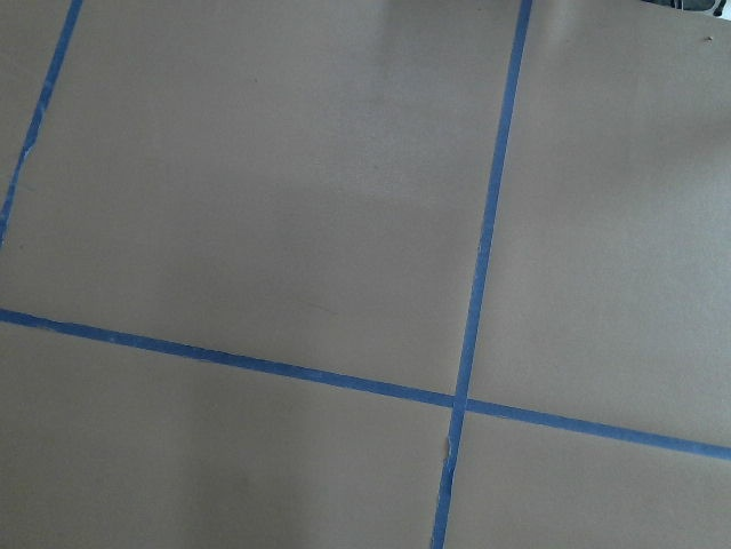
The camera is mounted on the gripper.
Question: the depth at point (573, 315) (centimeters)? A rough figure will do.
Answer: 45 cm

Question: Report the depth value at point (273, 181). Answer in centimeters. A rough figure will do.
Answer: 46 cm

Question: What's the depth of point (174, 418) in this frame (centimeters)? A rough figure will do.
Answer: 42 cm

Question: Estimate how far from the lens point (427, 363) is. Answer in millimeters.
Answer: 439 mm

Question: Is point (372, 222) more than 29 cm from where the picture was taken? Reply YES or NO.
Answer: YES

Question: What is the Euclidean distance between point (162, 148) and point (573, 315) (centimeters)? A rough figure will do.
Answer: 38 cm

